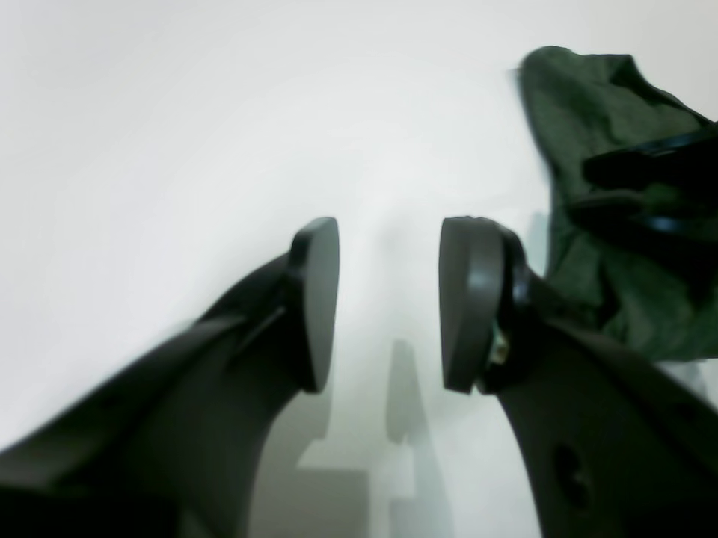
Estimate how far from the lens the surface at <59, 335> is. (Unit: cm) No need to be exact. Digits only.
16
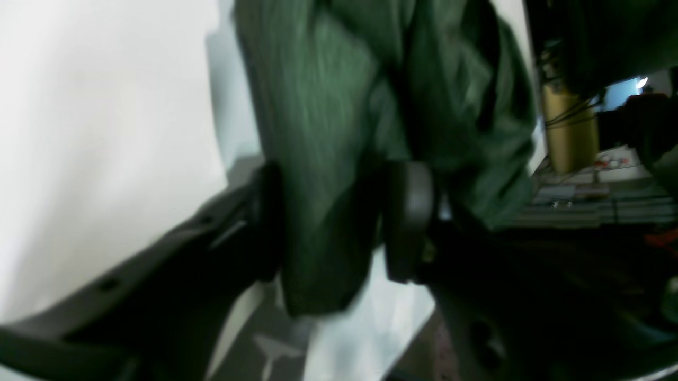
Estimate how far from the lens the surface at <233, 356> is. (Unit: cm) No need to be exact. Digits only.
10
